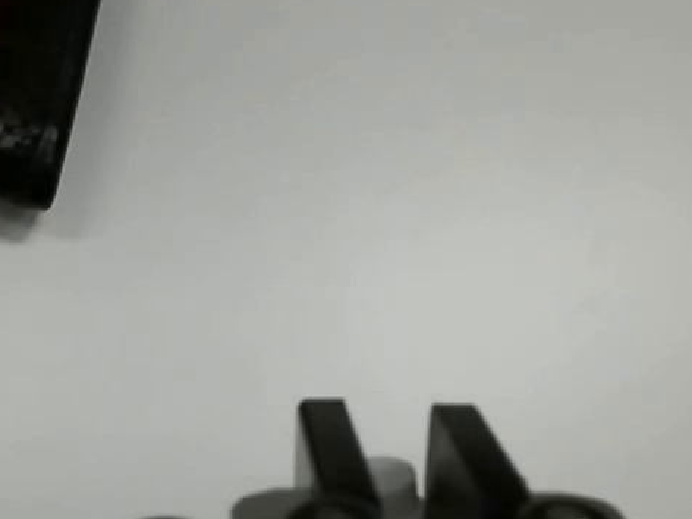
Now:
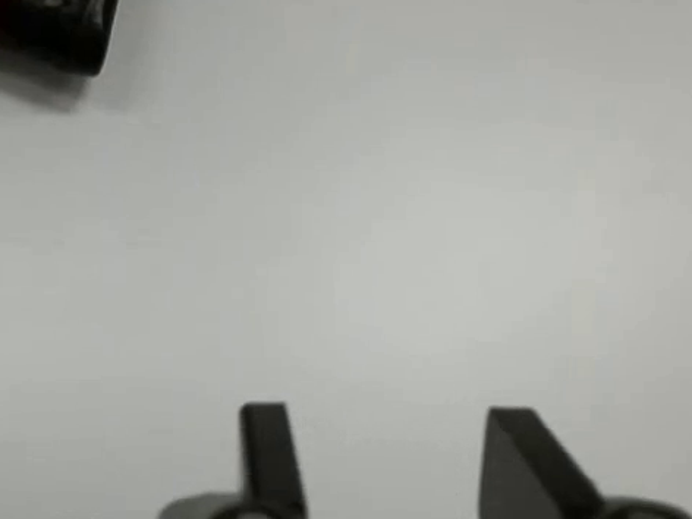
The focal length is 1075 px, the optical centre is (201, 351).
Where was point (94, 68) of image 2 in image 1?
[45, 202]
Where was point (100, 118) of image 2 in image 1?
[55, 244]
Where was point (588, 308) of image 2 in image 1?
[526, 418]
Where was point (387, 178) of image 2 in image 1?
[331, 296]
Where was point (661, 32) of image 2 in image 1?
[600, 148]
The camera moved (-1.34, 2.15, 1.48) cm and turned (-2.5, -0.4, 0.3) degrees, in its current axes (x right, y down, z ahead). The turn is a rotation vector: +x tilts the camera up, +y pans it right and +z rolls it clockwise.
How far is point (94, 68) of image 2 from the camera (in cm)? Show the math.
In image 1: (45, 202)
Lens distortion: small
Without the rotation = (45, 202) rotated by (2.5, 0.4, -0.3) degrees = (51, 155)
Shift in y = 155 − 68 = 87 px
Pixels from centre = 155 − 351 = -196 px
Depth = (focal length × move down − pixels from centre × move ahead) ÷ shift = (1075 × 2.15 − (-196) × 1.48) ÷ 87 = (2311.25 − (-290.08)) ÷ 87 = 2601.33 ÷ 87 = 29.9 cm
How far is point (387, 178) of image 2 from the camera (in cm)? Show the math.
In image 1: (331, 296)
Lens distortion: small
Without the rotation = (331, 296) rotated by (2.5, 0.4, -0.3) degrees = (339, 248)
Shift in y = 248 − 178 = 70 px
Pixels from centre = 248 − 351 = -103 px
Depth = (focal length × move down − pixels from centre × move ahead) ÷ shift = (1075 × 2.15 − (-103) × 1.48) ÷ 70 = (2311.25 − (-152.44)) ÷ 70 = 2463.69 ÷ 70 = 35.2 cm
